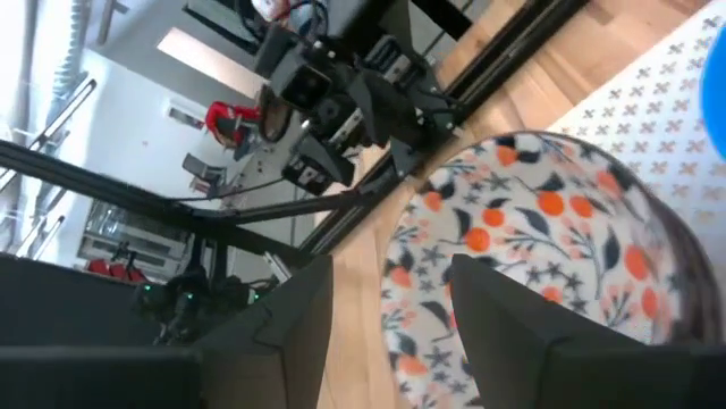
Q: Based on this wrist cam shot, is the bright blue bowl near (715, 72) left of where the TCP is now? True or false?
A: false
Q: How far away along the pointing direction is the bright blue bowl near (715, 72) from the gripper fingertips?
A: approximately 5.7 cm
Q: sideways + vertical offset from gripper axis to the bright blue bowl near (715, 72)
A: right 12.9 cm and up 5.5 cm
